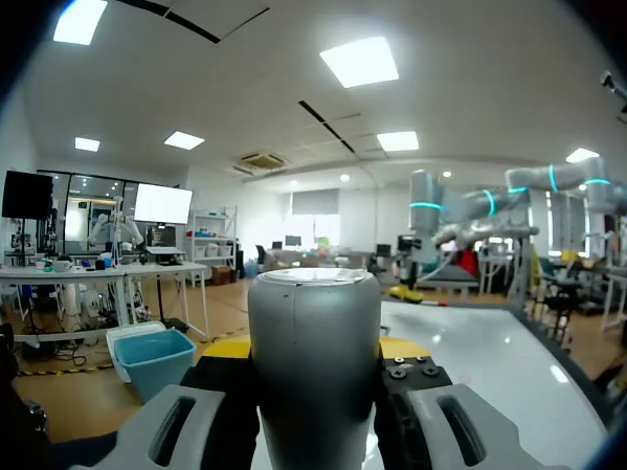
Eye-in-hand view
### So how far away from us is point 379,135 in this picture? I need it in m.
3.05 m

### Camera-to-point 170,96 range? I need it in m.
1.86 m

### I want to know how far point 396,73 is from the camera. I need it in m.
1.60 m

